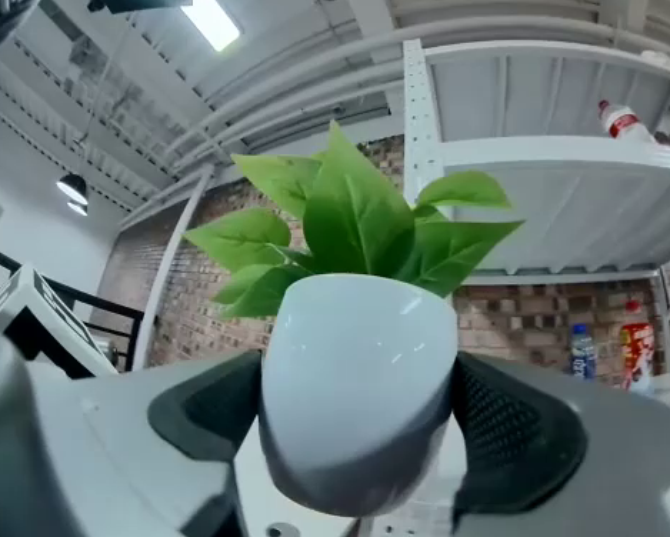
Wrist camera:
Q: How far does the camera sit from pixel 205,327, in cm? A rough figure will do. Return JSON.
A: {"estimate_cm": 135}
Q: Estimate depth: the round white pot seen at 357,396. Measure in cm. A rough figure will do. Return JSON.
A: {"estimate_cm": 6}
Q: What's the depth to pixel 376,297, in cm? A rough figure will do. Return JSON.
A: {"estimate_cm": 6}
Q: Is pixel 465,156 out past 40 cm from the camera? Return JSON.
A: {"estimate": false}
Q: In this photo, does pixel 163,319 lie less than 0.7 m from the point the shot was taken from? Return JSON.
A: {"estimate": false}
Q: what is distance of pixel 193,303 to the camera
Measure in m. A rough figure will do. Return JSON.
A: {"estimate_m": 1.52}
